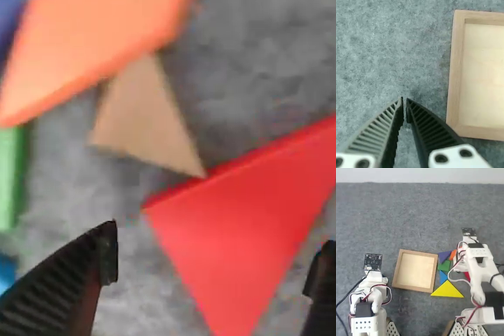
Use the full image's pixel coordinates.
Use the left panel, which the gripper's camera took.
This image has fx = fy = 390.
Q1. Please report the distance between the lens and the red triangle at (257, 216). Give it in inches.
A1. 4.6in.

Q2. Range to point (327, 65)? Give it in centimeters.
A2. Estimated at 11.0cm.

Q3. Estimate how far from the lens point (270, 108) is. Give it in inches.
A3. Point (270, 108) sits about 4.5in away.

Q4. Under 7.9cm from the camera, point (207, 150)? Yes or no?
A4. No.

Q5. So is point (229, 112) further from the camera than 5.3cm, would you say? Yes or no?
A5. Yes.

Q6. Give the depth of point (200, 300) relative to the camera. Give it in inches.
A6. 5.0in or so.

